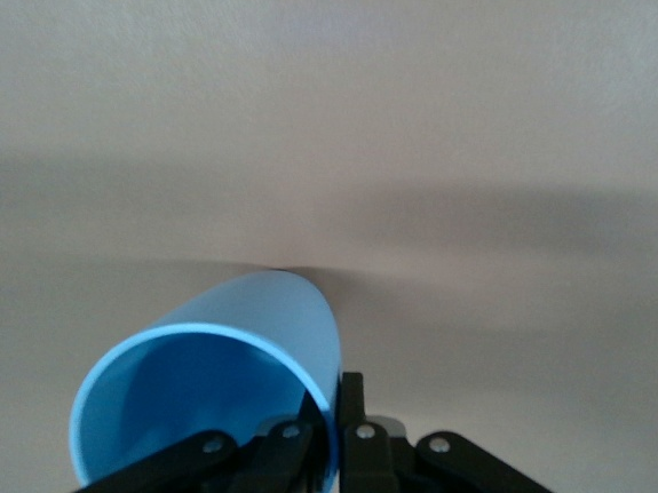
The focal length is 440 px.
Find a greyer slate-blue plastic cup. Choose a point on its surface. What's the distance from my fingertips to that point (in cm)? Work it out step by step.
Where the fingertips would meet: pixel (339, 399), depth ≈ 16.4 cm
Greyer slate-blue plastic cup: pixel (232, 362), depth ≈ 20.9 cm
Forward = object depth - fingertip depth = 20.9 - 16.4 = 4.5 cm
Right of the fingertips ≈ -5.4 cm
Down from the fingertips ≈ -0.1 cm
Straight-line distance = √(forward² + right² + down²) = √(4.5² + (-5.4)² + (-0.1)²) = 7.0 cm
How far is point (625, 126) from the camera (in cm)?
20.3
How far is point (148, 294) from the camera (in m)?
0.231
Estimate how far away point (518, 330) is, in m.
0.235
